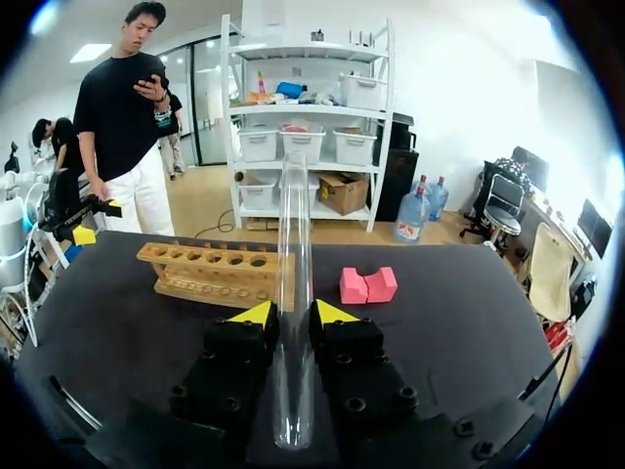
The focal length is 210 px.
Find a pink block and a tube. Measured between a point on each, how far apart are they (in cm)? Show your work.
Pink block: pixel (354, 292), depth ≈ 28.0 cm
Tube: pixel (294, 359), depth ≈ 9.2 cm
Gap across the image ≈ 8.5 cm
Depth gap = 28.0 − 9.2 = 18.8 cm
Straight-line distance = √(gap across the image² + depth gap²) = √(8.5² + 18.8²) = 20.6 cm
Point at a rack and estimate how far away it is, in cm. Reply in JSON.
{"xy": [374, 61], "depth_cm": 117.3}
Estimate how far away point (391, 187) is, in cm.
166.3
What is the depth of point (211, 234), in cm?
170.0
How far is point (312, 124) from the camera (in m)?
1.235
